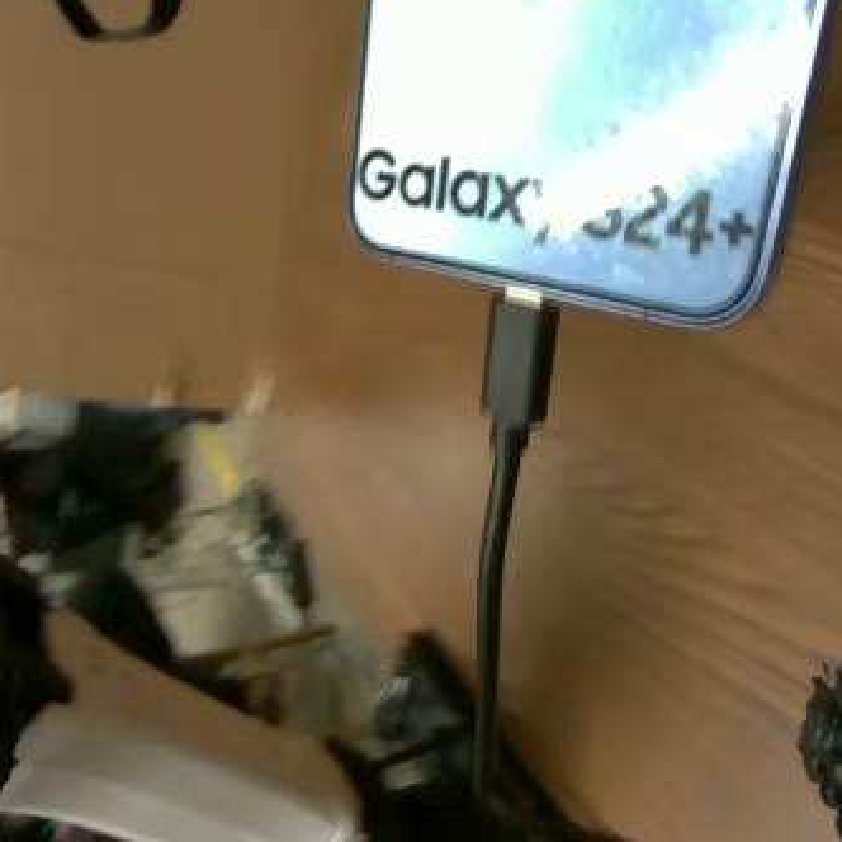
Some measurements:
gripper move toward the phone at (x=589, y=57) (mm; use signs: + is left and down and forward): (-22, -65, +52)
